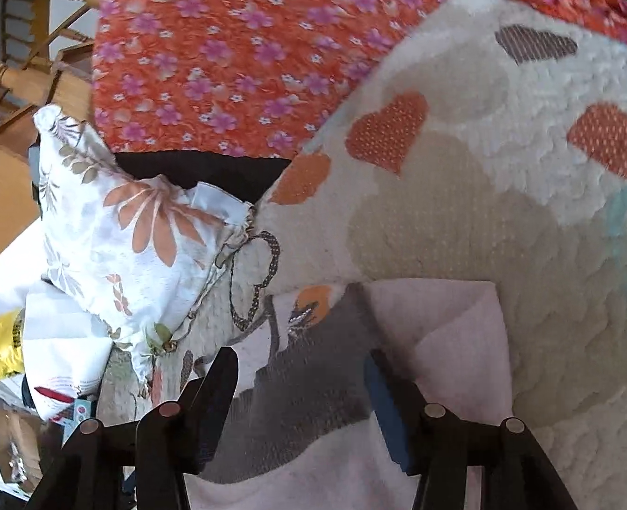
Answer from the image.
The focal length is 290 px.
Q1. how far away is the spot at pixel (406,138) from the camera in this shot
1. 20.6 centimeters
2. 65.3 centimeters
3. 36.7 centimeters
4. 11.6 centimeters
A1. 1.

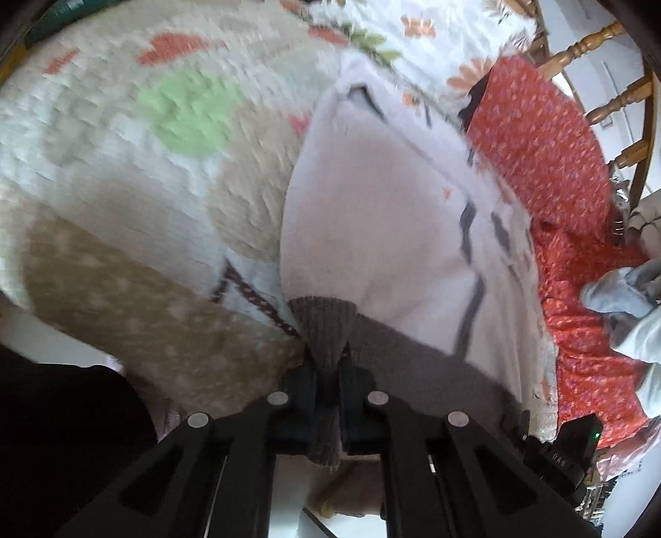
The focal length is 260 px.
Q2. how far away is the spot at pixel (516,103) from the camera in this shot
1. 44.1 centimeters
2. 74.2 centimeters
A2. 1.

